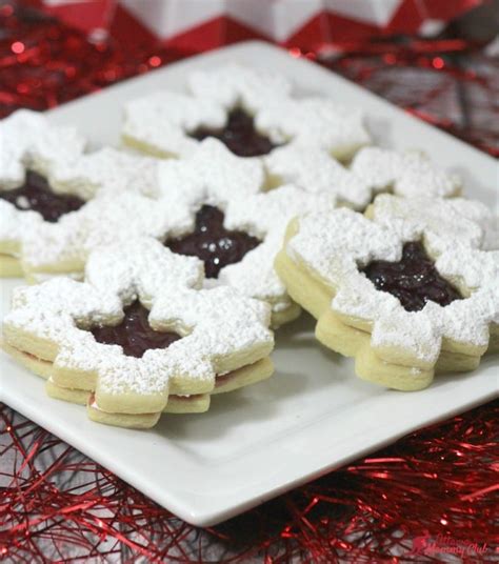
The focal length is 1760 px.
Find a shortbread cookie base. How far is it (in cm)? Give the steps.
Pixel: (90, 379)
Endpoints: (14, 354), (266, 356)
Span in pixels = √((266 − 14)² + (356 − 354)²) = 252 px
Real span ≈ 6.5 cm
Distance = focal length × real span / span in pixels = 1760 × 6.5 / 252 = 45.4 cm
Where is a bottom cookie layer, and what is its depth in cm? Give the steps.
Pixel: (360, 337)
Endpoints: (276, 267), (432, 379)
Span in pixels = √((432 − 276)² + (379 − 267)²) = 192 px
Real span ≈ 5.1 cm
Distance = focal length × real span / span in pixels = 1760 × 5.1 / 192 = 46.8 cm
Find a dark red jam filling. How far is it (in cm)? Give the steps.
Pixel: (412, 279)
Endpoints: (368, 264), (460, 297)
Span in pixels = √((460 − 368)² + (297 − 264)²) = 98 px
Real span ≈ 2.6 cm
Distance = focal length × real span / span in pixels = 1760 × 2.6 / 98 = 46.7 cm
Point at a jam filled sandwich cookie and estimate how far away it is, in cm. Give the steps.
Pixel: (240, 117)
Endpoints: (126, 113), (362, 123)
Span in pixels = √((362 − 126)² + (123 − 113)²) = 236 px
Real span ≈ 7.4 cm
Distance = focal length × real span / span in pixels = 1760 × 7.4 / 236 = 55.2 cm
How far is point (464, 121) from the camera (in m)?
0.632
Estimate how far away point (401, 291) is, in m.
0.472
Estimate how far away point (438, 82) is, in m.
0.653
